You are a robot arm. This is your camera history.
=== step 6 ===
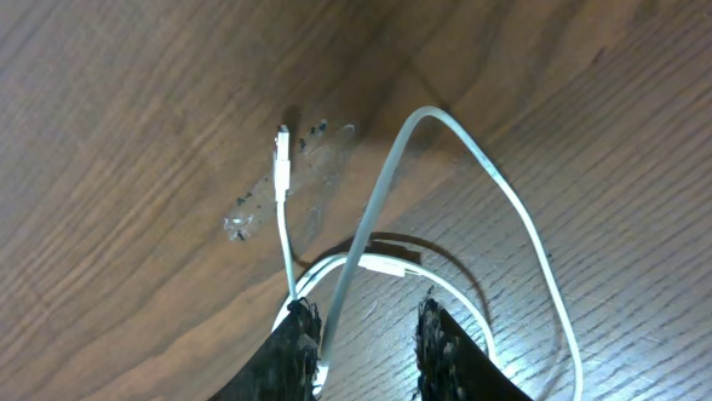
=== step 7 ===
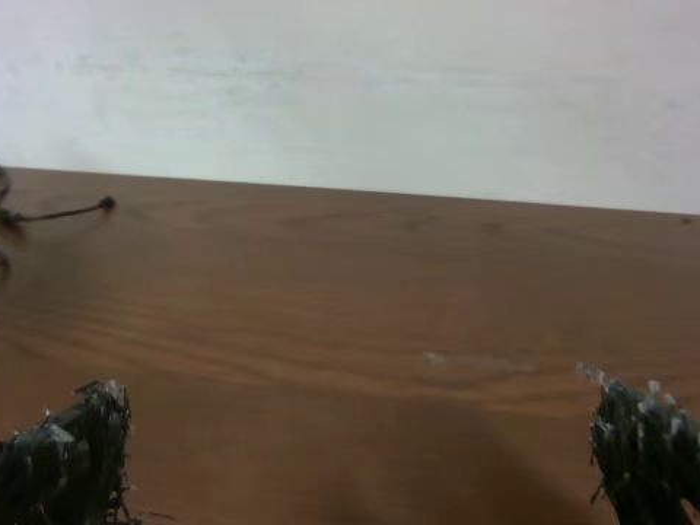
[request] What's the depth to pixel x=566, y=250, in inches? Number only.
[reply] 19.6
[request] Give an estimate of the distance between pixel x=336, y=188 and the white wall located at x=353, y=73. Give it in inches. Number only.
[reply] 5.7
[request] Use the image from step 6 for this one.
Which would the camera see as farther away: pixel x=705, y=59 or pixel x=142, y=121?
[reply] pixel x=142, y=121
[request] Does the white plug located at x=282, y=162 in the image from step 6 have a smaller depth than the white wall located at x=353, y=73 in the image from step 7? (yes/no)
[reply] yes
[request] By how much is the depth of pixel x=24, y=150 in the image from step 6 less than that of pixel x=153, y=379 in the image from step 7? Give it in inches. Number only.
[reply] 4.3
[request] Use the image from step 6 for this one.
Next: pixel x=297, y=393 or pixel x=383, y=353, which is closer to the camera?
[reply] pixel x=297, y=393
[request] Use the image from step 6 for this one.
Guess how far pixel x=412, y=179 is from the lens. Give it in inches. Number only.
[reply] 6.7
